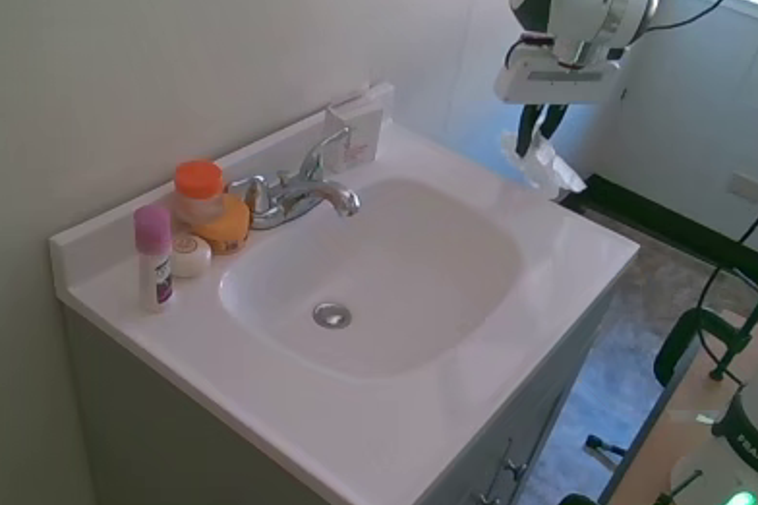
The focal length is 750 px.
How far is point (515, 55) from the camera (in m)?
1.068
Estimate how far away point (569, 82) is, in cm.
112.2
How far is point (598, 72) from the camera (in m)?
1.133
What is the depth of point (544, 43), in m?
1.071
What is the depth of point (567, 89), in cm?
113.1
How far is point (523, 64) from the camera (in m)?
1.067
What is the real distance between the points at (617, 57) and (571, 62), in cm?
7.8
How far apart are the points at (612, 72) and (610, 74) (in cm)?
0.4
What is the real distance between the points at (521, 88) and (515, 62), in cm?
4.3
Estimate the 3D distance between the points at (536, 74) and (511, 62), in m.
0.047
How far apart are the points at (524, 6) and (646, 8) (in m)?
0.150
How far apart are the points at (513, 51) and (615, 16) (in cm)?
16.4
